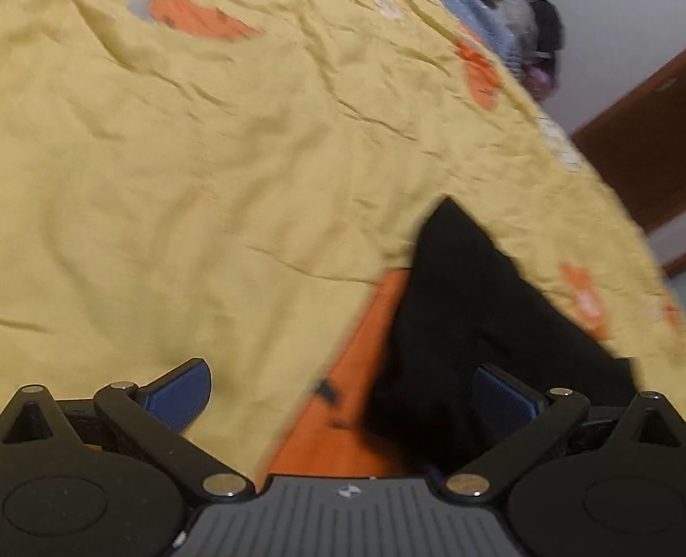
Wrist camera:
[request] Checking: how far is the yellow bedspread at [129, 144] from my camera right now?
[reply] 0.170 m.
[request] Quick check: how far is the yellow bedspread at [129, 144] from pixel [352, 456]?
[reply] 0.175 m.
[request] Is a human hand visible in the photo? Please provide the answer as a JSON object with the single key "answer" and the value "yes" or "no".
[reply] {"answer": "no"}
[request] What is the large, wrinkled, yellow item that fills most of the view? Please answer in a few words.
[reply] A patterned cloth covering
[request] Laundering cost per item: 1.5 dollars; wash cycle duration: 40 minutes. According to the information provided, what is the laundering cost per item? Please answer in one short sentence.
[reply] The laundering cost per item is 1.5 dollars.
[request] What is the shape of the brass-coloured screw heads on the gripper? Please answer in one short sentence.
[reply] The brass-coloured screw heads are round.
